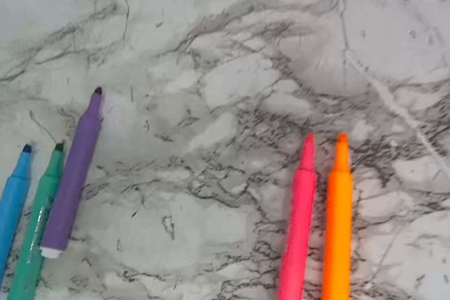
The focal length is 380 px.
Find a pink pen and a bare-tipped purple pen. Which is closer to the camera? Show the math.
Pink pen: at (291, 277), depth ≈ 22.6 cm
Bare-tipped purple pen: at (77, 162), depth ≈ 27.7 cm
Compare the depths: 22.6 < 27.7
Closer to the camera: pink pen
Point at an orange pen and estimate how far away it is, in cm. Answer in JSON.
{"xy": [340, 180], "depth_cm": 23.5}
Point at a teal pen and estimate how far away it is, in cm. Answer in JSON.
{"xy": [25, 281], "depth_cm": 26.1}
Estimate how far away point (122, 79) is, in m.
0.30
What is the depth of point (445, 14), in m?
0.27
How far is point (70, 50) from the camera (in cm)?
32.2
